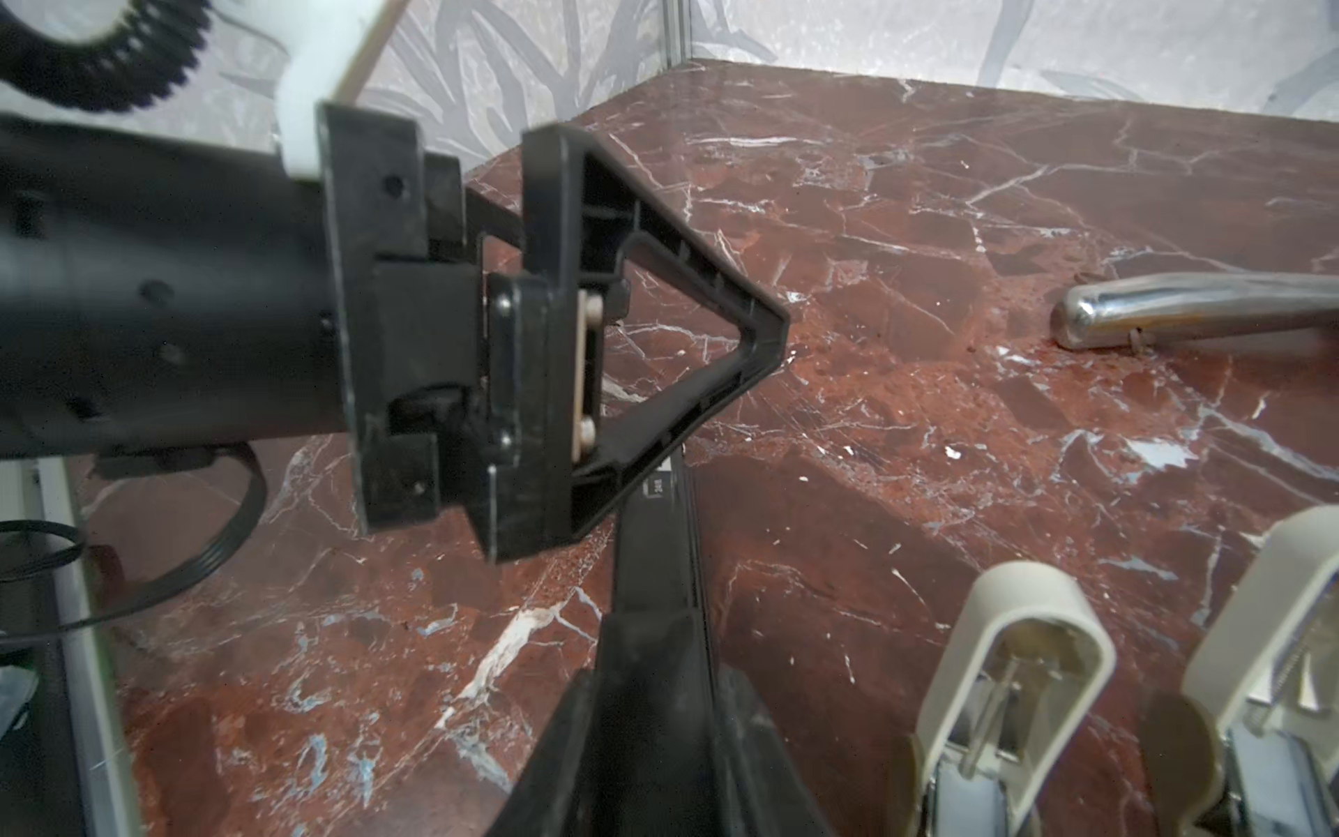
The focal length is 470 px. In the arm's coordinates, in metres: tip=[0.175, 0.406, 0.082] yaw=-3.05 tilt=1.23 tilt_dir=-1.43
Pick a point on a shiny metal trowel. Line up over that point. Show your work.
Shiny metal trowel: pixel (1194, 304)
Where the gripper would land: (647, 691)
Offset right in the image: about 0.234 m
Offset up in the image: about 0.145 m
Image right, in the arm's axes = (cos(yaw), sin(yaw)) = (cos(-3.05), sin(-3.05)) = (-0.996, -0.091)
Image up, in the arm's axes = (-sin(yaw), cos(yaw)) = (0.091, -0.996)
Move = offset right * image right + offset up * image up = 0.234 * (-0.996, -0.091) + 0.145 * (0.091, -0.996) = (-0.220, -0.166) m
Goal = tip + move = (0.175, 0.406) + (-0.220, -0.166) = (-0.045, 0.240) m
Length of the move = sqrt((-0.220)^2 + (-0.166)^2) = 0.276 m
Lined up already (within 0.02 m)? 0.276 >= 0.02, so no
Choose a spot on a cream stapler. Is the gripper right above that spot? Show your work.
Cream stapler: pixel (1015, 689)
Where the gripper would land: (647, 691)
Offset right in the image: about 0.083 m
Offset up in the image: about 0.003 m
Image right, in the arm's axes = (cos(yaw), sin(yaw)) = (cos(-3.05), sin(-3.05)) = (-0.996, -0.091)
Image up, in the arm's axes = (-sin(yaw), cos(yaw)) = (0.091, -0.996)
Move = offset right * image right + offset up * image up = 0.083 * (-0.996, -0.091) + 0.003 * (0.091, -0.996) = (-0.082, -0.011) m
Goal = tip + move = (0.175, 0.406) + (-0.082, -0.011) = (0.093, 0.395) m
Length of the move = sqrt((-0.082)^2 + (-0.011)^2) = 0.083 m
Lined up (within 0.02 m)? 0.083 >= 0.02, so no
